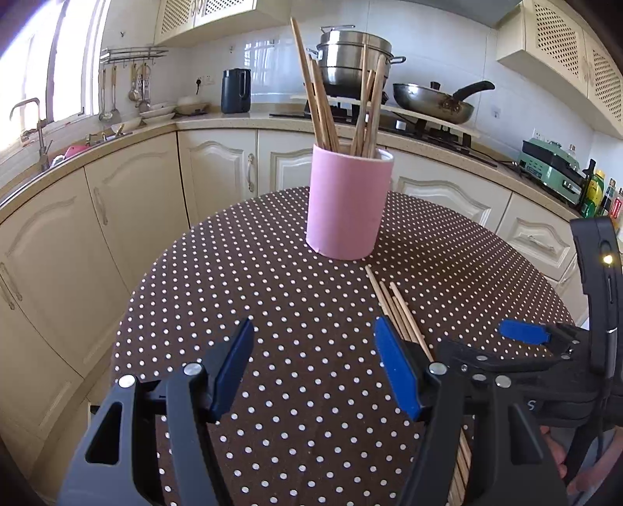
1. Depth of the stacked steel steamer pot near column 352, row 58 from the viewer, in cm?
60.6 cm
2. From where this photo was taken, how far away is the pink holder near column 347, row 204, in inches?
8.6 in
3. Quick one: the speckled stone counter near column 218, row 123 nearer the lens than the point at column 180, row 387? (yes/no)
No
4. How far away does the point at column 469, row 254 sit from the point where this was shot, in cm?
29.3 cm
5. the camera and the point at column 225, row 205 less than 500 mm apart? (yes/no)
No
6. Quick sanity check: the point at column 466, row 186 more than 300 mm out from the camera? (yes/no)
Yes
